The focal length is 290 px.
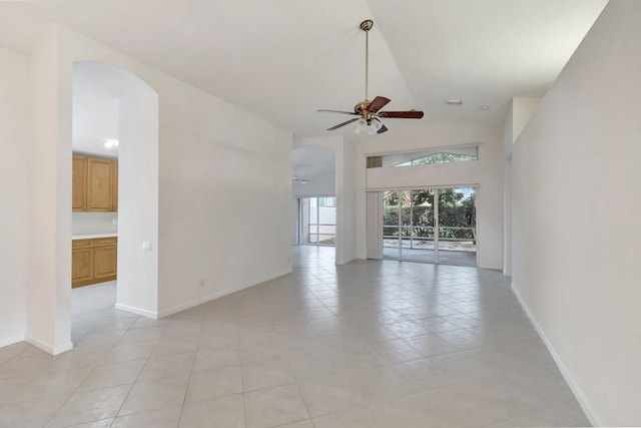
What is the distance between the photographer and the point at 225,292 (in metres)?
4.73

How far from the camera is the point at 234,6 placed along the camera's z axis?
2838 millimetres

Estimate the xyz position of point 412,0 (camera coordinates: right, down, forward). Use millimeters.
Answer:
(956, -2226, 3025)

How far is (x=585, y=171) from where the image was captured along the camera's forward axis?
6.55ft

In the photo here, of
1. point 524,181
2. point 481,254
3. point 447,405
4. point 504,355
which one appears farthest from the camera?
point 481,254

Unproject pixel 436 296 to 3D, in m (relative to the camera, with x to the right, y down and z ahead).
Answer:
(1.90, 1.35, 4.76)

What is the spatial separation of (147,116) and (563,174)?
4594mm

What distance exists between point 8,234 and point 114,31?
2.33 metres

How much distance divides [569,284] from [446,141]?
5.68 m

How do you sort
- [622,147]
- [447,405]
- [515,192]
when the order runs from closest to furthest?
1. [622,147]
2. [447,405]
3. [515,192]

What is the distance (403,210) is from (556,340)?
5876mm

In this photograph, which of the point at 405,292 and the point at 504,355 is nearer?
the point at 504,355

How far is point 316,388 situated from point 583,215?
229 cm

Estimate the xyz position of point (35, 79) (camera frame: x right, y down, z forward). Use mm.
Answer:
(-2955, -1392, 3008)

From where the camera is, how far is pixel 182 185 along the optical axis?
4027 millimetres

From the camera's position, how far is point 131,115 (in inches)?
155

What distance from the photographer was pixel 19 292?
3.04 meters

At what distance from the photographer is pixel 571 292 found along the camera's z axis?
2254mm

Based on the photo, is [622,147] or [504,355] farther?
[504,355]

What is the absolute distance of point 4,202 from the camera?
2934 mm

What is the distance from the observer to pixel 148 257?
378cm

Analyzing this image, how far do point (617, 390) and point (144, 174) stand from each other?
4.73 metres
